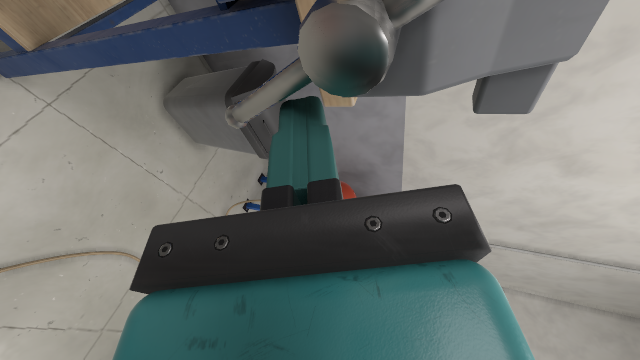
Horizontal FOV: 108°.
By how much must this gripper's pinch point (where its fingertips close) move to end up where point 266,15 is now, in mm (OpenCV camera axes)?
(-54, -158, 140)

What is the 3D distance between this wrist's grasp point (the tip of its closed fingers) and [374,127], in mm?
1055

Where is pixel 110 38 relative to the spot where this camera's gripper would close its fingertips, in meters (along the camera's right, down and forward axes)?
(-0.322, -0.193, 0.243)

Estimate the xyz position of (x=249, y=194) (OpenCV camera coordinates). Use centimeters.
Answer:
(-45.2, 9.3, 151.6)

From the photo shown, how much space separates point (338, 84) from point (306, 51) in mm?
14

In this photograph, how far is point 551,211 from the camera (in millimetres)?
1219

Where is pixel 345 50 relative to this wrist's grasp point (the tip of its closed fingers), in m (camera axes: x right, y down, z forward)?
(0.014, -0.009, -0.060)

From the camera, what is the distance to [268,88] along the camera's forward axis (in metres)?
0.100

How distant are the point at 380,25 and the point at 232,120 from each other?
8.7cm

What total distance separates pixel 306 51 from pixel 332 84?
1.3cm

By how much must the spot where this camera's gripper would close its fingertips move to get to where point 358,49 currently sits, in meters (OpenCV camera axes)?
(0.017, -0.008, -0.061)

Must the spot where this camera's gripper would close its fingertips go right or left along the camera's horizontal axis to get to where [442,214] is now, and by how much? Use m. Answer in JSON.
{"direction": "right", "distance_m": 0.038}

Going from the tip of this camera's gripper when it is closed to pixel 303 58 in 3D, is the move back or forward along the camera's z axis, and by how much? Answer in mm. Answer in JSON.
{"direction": "back", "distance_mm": 53}

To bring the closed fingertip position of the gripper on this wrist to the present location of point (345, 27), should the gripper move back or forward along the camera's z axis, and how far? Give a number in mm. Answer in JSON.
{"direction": "back", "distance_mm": 65}

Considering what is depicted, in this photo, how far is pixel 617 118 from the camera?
2.557 ft

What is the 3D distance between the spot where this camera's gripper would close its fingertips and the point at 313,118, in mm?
27

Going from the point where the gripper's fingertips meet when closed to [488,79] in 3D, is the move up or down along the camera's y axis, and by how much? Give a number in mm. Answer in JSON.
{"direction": "up", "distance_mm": 22}

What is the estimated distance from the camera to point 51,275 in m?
0.706

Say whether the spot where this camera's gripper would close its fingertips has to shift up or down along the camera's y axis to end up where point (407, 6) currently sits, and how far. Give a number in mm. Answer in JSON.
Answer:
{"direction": "up", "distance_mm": 16}

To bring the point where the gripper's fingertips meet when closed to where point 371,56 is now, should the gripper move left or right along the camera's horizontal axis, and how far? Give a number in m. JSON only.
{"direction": "right", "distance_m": 0.021}
